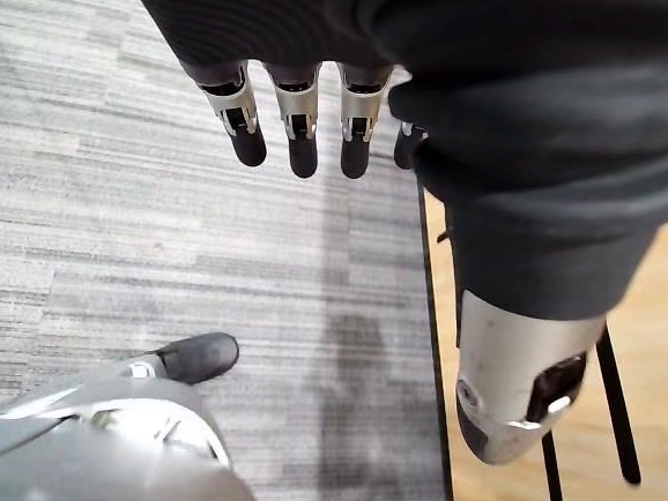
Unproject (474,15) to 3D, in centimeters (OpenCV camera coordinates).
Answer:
(1.8, -2.9, 4.4)

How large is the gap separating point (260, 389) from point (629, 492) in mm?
448

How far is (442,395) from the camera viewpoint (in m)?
0.612

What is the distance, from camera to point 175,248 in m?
0.579

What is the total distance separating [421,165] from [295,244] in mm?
570

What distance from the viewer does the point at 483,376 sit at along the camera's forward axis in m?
0.076

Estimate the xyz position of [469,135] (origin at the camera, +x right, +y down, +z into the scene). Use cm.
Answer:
(2.0, -1.7, 5.3)

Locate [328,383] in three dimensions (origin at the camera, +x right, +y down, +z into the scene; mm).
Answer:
(-8, 220, 572)

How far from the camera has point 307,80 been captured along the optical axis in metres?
0.127

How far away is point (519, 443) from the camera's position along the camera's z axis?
8.0 cm

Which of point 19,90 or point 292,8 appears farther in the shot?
point 19,90

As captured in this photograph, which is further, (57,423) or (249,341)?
(249,341)

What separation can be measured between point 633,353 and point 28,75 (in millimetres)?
943

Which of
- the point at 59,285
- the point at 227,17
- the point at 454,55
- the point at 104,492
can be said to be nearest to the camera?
the point at 454,55

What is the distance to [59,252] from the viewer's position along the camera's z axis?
540 millimetres

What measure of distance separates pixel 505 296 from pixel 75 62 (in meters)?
0.844

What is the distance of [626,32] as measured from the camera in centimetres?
4.0

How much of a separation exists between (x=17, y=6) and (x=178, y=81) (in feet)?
1.053

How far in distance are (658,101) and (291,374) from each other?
0.574 metres

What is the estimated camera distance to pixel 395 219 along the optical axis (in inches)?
27.79

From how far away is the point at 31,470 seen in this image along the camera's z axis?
13.3 cm

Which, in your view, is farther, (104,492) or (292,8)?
(104,492)

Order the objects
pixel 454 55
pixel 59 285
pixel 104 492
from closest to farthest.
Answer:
pixel 454 55
pixel 104 492
pixel 59 285
